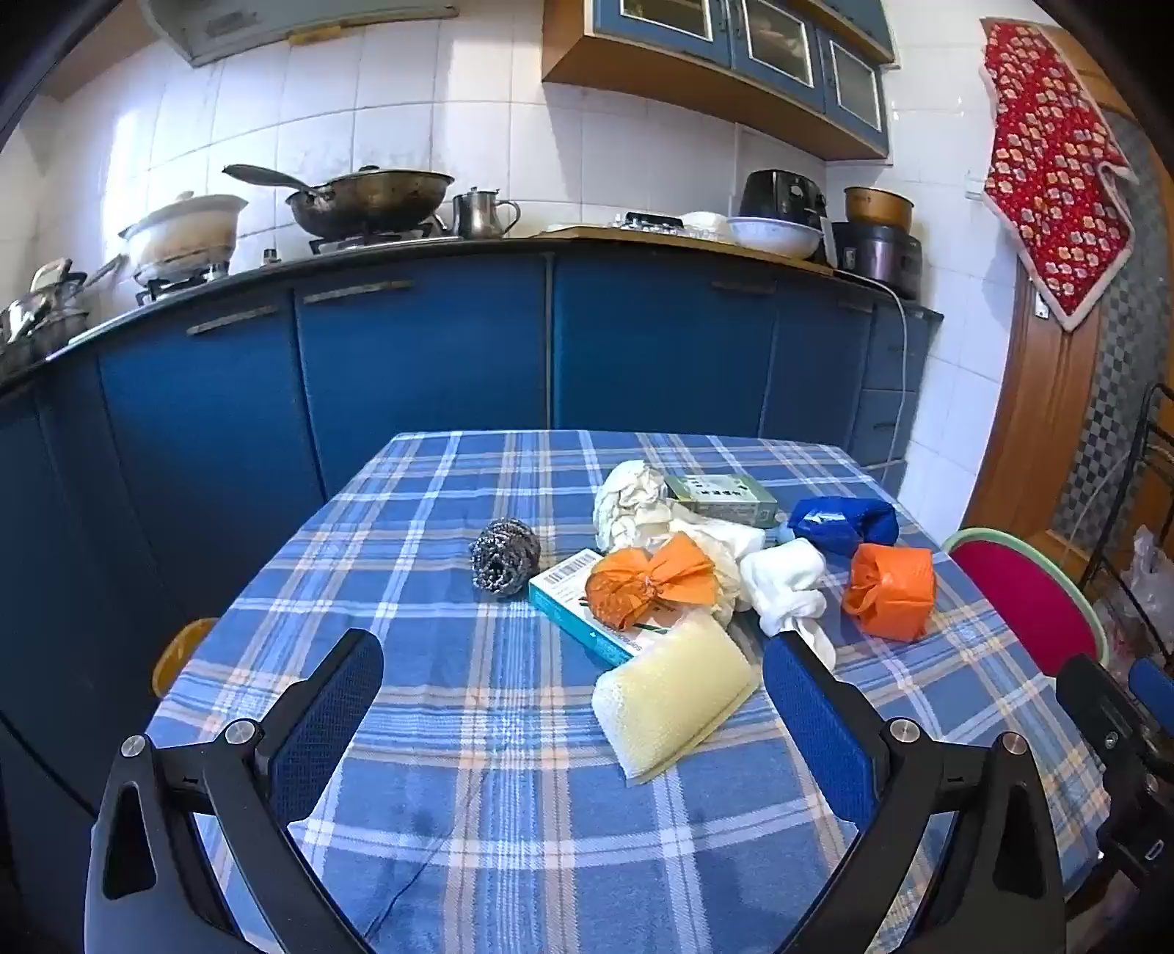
Query: Please compute the straight-line distance between the orange wrapper seen at x=650, y=580 and the wok seen at x=367, y=195. Report lengths in m. Leave out the unit.
Result: 0.764
Query: I'd like to know the distance between the blue plaid table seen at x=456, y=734 and the orange bag seen at x=890, y=591. Report lengths in m. Leave out the unit.
Result: 0.237
Query: For my lab report, what is the width of the steel scourer (m)? Leave out the unit.
Result: 0.042
Query: Which object has the greater depth, the yellow sponge or the teal box seen at x=580, y=613?
Result: teal box
Query: What is the true length of the orange wrapper, not its size in pixels (m)? Leave out the unit.
Result: 0.067
Query: How far off is the teal box seen at x=580, y=613 from the blue bag seen at x=844, y=523 (m)? Leave out the unit.
Result: 0.200
